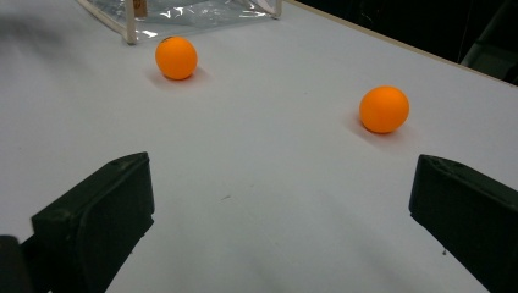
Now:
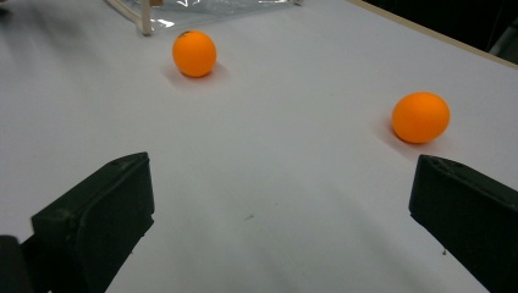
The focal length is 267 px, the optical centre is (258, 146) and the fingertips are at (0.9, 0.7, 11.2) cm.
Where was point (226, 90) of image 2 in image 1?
[207, 91]
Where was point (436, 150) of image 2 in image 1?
[401, 139]
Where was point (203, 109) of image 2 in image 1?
[185, 107]
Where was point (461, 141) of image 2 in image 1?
[420, 129]
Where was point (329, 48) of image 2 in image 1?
[303, 54]
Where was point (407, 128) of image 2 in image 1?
[373, 120]
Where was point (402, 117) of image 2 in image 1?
[368, 110]
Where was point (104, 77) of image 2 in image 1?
[89, 81]
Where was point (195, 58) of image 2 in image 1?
[177, 62]
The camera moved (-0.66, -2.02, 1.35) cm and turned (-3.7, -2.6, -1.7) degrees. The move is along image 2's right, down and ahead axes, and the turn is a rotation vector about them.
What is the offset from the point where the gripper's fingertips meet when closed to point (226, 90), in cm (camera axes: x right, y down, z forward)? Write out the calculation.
In image 1: (207, 91)
Lens distortion: small
Without the rotation = (207, 91) rotated by (3.7, 2.6, 1.7) degrees = (221, 72)
Disparity in y = 72 - 90 = -18 px
Pixels from centre = 72 - 146 = -74 px
Depth = (focal length * move down - pixels from centre * move ahead) / disparity = (267 * (-2.02) - (-74) * 1.35) / (-18) = (-539.34 - (-99.9)) / (-18) = -439.44 / (-18) = 24.4 cm
Right of the camera = (x - centre x) * depth / focal length = (226 - 258) * 24.4 / 267 = -2.9 cm
Down from the camera = (y - centre y) * depth / focal length = (90 - 146) * 24.4 / 267 = -5.1 cm
From the fingertips = (right, down, depth) - fingertips = (-2.9, -5.1, 24.4) - (0.9, 0.7, 11.2) = (-3.8, -5.8, 13.2) cm
Between the fingers? no
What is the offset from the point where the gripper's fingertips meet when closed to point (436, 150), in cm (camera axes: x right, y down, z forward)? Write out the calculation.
In image 1: (401, 139)
Lens distortion: small
Without the rotation = (401, 139) rotated by (3.7, 2.6, 1.7) degrees = (418, 126)
Disparity in y = 126 - 150 = -24 px
Pixels from centre = 126 - 146 = -20 px
Depth = (focal length * move down - pixels from centre * move ahead) / disparity = (267 * (-2.02) - (-20) * 1.35) / (-24) = (-539.34 - (-27)) / (-24) = -512.34 / (-24) = 21.3 cm
Right of the camera: about 14.4 cm
Down from the camera: about 0.4 cm
From the fingertips = (right, down, depth) - fingertips = (14.4, 0.4, 21.3) - (0.9, 0.7, 11.2) = (13.5, -0.3, 10.1) cm
Between the fingers? no
